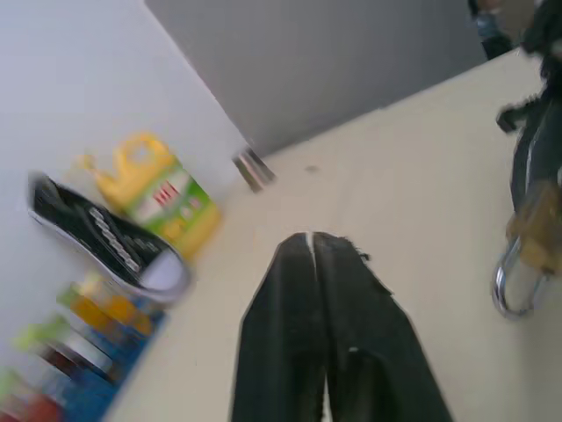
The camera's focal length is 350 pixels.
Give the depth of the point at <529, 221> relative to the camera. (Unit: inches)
4.4
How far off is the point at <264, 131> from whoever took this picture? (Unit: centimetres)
83.0
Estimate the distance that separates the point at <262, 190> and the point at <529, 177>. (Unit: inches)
21.2
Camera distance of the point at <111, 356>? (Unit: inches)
16.7
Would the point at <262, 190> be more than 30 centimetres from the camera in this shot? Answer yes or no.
Yes
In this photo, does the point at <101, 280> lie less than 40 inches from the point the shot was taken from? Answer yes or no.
Yes
